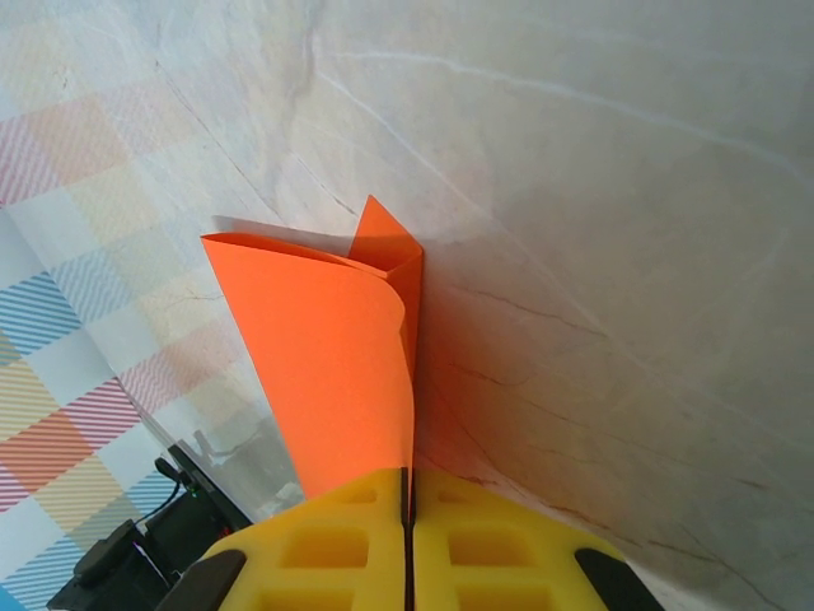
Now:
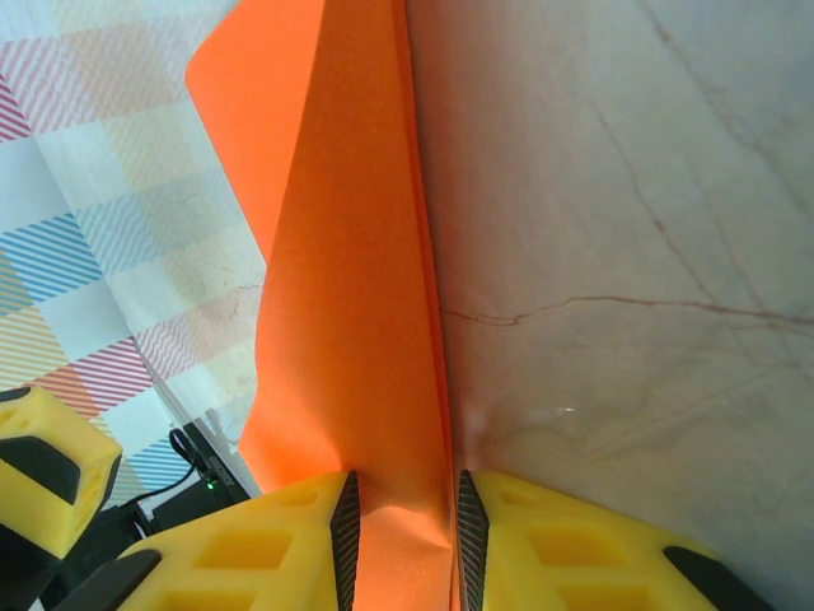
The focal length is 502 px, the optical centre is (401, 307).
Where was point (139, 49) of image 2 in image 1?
[70, 154]
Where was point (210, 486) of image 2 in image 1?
[194, 495]
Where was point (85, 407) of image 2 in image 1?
[80, 448]
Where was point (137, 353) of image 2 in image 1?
[123, 391]
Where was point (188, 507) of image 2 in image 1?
[179, 516]
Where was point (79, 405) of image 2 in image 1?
[74, 446]
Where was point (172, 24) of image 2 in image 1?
[86, 143]
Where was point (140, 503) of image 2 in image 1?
[134, 518]
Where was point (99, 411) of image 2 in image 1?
[93, 450]
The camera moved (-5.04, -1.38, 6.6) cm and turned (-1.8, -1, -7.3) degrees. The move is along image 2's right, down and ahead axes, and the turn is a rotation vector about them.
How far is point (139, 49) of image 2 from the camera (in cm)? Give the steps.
Match in image 1: (70, 154)
Lens distortion: small
Without the rotation = (70, 154) rotated by (1.8, 1, 7.3) degrees = (102, 98)
Disparity in y = 98 − 49 = 49 px
Pixels from centre = 98 − 307 = -209 px
Depth = (focal length × move down − pixels from centre × move ahead) / disparity = (502 × (-1.38) − (-209) × 6.6) / 49 = (-692.76 − (-1379.4)) / 49 = 686.64 / 49 = 14.0 cm
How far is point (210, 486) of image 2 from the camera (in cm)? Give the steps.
Match in image 1: (194, 495)
Lens distortion: small
Without the rotation = (194, 495) rotated by (1.8, 1, 7.3) degrees = (185, 449)
Disparity in y = 449 − 486 = -37 px
Pixels from centre = 449 − 307 = 142 px
Depth = (focal length × move down − pixels from centre × move ahead) / disparity = (502 × (-1.38) − 142 × 6.6) / (-37) = (-692.76 − 937.2) / (-37) = -1629.96 / (-37) = 44.1 cm
